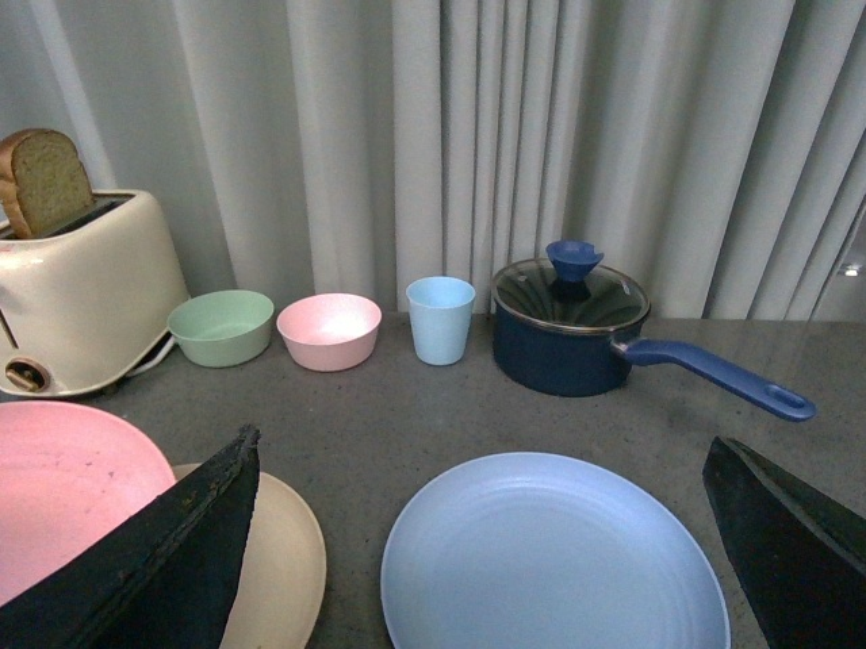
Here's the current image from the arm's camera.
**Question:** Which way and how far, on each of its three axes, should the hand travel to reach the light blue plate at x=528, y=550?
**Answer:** 6.2cm to the right / 27.1cm down / 18.7cm forward.

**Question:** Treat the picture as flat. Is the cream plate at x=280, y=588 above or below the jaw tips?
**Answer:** Below.

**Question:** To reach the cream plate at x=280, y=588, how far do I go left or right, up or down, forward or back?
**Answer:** 11.1cm to the left / 26.0cm down / 14.8cm forward.

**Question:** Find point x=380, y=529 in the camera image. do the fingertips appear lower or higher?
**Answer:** Higher.

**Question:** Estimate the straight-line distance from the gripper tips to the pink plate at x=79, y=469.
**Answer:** 30.7cm.

